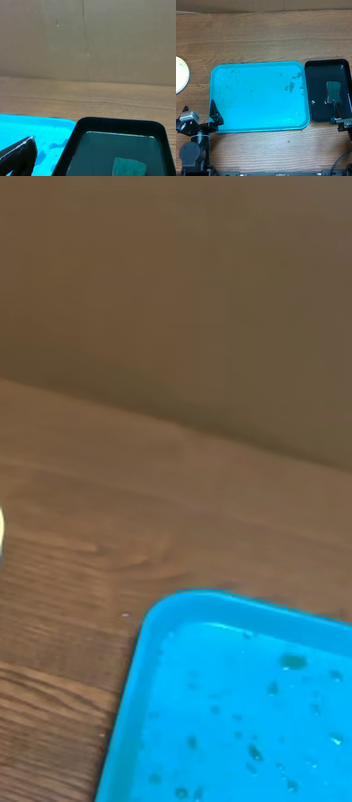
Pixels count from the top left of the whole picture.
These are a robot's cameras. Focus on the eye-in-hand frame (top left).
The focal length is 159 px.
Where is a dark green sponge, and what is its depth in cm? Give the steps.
Position in the image: (128, 165)
Endpoints: (113, 166), (146, 166)
Size in pixels = 146 - 113 = 33 px
True size ≈ 5.4 cm
Depth = focal length * true size / size in pixels = 159 * 5.4 / 33 = 26.0 cm
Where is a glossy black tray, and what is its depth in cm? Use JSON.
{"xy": [118, 124], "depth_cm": 35.8}
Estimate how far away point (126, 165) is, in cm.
25.9
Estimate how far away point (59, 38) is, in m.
0.592
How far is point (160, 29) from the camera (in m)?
0.531
